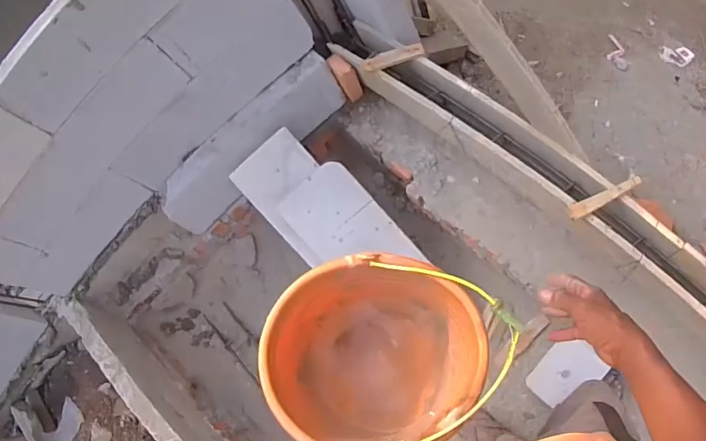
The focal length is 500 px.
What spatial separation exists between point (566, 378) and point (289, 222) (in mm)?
807

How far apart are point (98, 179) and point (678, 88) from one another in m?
1.705

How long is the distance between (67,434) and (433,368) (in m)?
1.287

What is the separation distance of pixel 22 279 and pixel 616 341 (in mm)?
1411

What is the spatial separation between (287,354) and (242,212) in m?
0.868

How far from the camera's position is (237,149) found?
4.292 ft

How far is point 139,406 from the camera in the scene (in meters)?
1.148

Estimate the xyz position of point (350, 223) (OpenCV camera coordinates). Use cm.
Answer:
(-0.6, 0.8, 123.3)

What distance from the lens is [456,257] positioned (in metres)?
1.439

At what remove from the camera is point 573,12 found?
4.916ft

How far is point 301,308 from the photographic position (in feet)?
2.138

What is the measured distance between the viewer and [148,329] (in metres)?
1.497

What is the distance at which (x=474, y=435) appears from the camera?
116.8 centimetres

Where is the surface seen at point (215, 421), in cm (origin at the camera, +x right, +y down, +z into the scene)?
(-40.9, 56.1, 129.8)

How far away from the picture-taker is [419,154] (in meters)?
1.300

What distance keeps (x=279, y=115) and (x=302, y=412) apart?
35.58 inches

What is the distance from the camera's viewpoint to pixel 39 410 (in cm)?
139.6

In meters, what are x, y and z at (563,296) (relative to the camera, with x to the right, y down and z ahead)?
(0.237, 0.083, 0.516)
